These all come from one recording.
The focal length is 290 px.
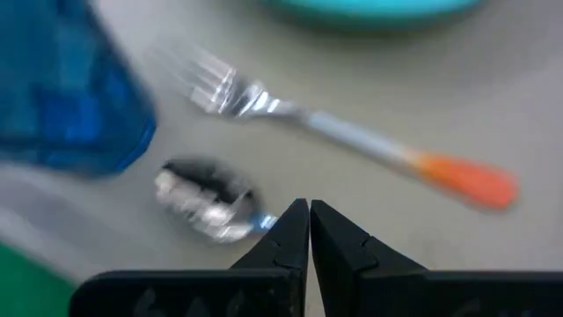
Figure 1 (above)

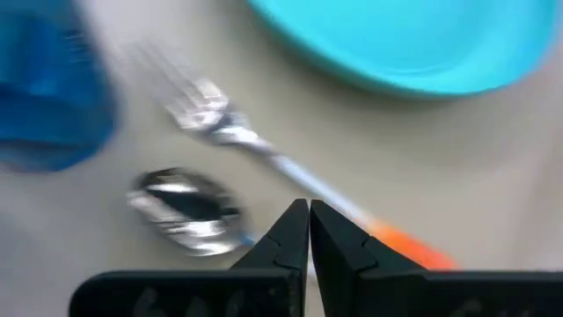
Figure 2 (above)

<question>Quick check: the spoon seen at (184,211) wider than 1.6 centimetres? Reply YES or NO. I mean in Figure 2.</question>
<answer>YES</answer>
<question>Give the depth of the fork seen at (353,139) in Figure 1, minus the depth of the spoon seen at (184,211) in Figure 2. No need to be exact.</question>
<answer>2 centimetres</answer>
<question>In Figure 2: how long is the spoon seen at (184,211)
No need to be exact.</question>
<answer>6 centimetres</answer>
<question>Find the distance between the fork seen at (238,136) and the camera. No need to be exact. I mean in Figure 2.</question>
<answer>15 centimetres</answer>
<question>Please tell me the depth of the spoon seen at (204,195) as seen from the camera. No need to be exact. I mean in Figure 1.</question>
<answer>14 centimetres</answer>
